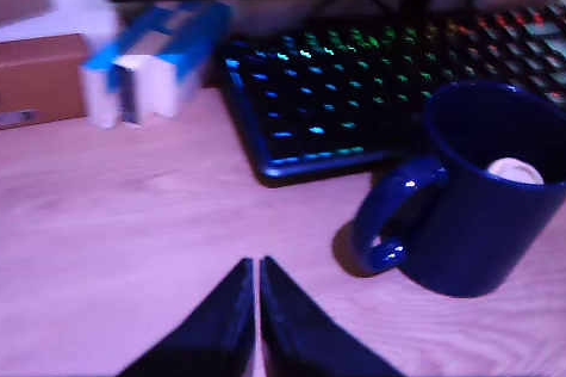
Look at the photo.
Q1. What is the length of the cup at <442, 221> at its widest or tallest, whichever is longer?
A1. 4.8 inches end to end.

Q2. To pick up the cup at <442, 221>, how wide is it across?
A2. My estimate is 2.9 inches.

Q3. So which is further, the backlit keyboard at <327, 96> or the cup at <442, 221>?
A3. The backlit keyboard sits farther back.

